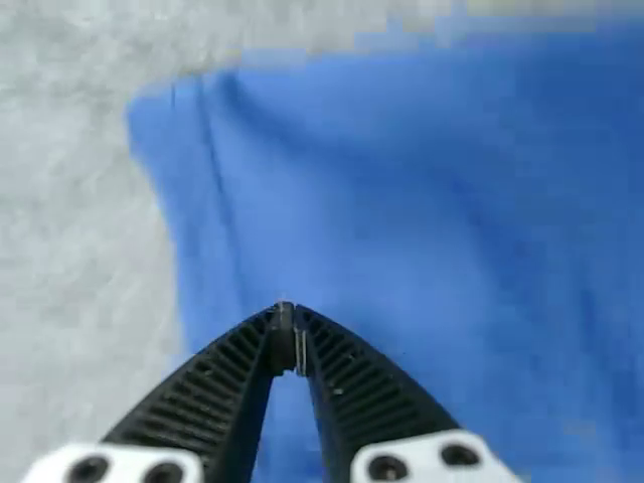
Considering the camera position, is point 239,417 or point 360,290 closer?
point 239,417

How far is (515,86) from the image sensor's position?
0.15 metres

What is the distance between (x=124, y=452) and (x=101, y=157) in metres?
0.11

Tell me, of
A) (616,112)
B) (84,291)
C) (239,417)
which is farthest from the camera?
(84,291)

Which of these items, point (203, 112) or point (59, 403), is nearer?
point (203, 112)

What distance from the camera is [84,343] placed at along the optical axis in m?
0.18

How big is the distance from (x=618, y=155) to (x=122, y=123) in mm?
164

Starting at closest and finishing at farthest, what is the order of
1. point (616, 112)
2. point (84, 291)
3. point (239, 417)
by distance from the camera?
point (239, 417) → point (616, 112) → point (84, 291)

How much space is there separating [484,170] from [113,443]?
0.431ft

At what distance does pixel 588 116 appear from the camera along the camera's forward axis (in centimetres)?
14.6

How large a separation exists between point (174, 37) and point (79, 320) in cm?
10.9

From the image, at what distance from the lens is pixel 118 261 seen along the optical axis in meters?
0.17

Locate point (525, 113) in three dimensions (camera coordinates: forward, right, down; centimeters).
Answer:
(14.7, 6.9, -4.0)

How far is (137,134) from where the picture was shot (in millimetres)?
156

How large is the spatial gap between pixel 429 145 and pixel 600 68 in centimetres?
5.6

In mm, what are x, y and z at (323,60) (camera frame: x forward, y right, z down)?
(147, 4, -57)

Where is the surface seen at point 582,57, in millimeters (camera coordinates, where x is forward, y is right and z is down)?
(142, 84, -56)

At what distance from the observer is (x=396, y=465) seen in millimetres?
73

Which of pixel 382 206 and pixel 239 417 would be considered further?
pixel 382 206

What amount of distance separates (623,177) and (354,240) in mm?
90

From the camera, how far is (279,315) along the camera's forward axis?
0.393 ft

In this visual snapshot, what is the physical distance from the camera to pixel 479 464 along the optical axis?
0.07 metres

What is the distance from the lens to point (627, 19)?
0.14 metres
